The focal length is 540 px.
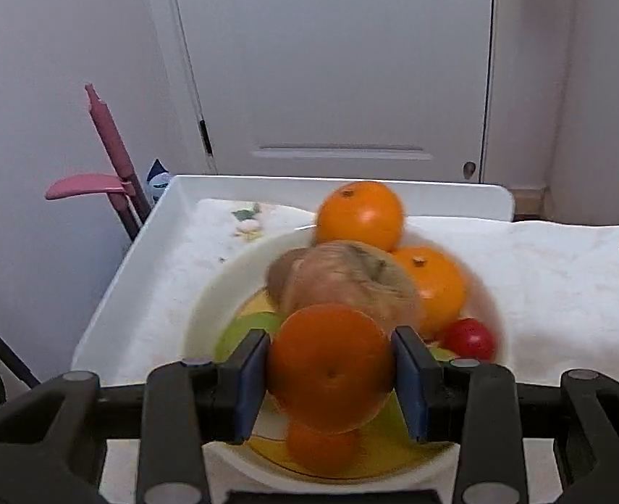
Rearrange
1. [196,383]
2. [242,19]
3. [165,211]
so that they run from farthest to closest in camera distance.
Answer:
[242,19], [165,211], [196,383]

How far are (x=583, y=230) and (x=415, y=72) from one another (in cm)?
94.2

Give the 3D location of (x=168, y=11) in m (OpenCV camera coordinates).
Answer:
(-0.354, -0.586, 1.207)

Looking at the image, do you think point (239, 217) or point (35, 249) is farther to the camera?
point (35, 249)

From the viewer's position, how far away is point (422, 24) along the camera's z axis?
3.726 feet

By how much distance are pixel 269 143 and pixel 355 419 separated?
137.7 cm

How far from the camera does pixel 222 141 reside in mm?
1482

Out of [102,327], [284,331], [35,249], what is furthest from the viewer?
[35,249]

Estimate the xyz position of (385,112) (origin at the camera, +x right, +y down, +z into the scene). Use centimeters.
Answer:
(19.2, -35.1, 132.9)

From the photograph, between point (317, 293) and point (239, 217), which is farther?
point (239, 217)

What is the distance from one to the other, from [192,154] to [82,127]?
50.6 centimetres

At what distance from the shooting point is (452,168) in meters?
1.415

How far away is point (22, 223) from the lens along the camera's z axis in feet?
2.827

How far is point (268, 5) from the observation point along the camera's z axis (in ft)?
3.839

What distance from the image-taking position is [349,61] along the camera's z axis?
1.241 m

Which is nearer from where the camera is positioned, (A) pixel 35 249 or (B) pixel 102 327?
(B) pixel 102 327

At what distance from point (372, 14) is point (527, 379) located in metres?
1.041

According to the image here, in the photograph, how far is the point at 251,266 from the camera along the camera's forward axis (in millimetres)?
369

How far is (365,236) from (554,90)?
3.609 ft

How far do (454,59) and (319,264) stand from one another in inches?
42.71

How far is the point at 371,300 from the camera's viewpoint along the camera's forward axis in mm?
246

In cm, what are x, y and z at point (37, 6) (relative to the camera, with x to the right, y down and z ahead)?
(-49.8, -43.3, 81.3)

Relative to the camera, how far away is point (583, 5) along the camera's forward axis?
37.68 inches
